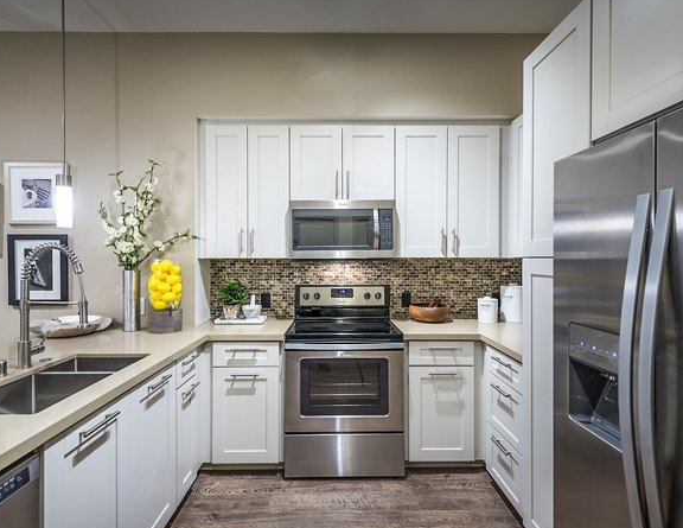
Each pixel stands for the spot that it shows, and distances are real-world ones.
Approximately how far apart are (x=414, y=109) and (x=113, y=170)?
2071 mm

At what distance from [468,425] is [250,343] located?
4.71 ft

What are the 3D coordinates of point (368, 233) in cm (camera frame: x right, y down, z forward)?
(18, -21, 280)

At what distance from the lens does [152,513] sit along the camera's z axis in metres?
1.83

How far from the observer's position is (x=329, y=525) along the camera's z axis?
212 cm

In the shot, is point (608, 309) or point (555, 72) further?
point (555, 72)

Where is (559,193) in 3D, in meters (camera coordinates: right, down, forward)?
(0.71, -0.23, 1.37)

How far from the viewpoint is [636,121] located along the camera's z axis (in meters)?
1.21

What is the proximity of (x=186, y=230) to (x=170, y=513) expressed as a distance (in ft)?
5.36

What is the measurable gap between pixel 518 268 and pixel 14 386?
3061 millimetres

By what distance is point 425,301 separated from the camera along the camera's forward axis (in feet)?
10.3

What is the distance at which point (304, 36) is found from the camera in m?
2.81

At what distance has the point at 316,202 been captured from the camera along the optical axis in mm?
2779

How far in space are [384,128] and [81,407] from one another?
7.66 ft

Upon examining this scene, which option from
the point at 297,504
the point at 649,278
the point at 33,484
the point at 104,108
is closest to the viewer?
the point at 649,278

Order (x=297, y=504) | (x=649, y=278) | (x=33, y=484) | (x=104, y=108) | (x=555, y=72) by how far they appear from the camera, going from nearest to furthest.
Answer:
(x=649, y=278) < (x=33, y=484) < (x=555, y=72) < (x=297, y=504) < (x=104, y=108)

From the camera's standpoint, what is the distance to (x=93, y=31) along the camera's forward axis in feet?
9.00

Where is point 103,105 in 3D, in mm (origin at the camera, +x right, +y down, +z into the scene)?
(-1593, -1065, 2769)

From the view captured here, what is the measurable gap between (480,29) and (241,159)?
182 cm

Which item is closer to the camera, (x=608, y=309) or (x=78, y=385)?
(x=608, y=309)

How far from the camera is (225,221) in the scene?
2846 millimetres

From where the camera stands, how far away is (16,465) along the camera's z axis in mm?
1048

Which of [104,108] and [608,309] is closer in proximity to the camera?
[608,309]
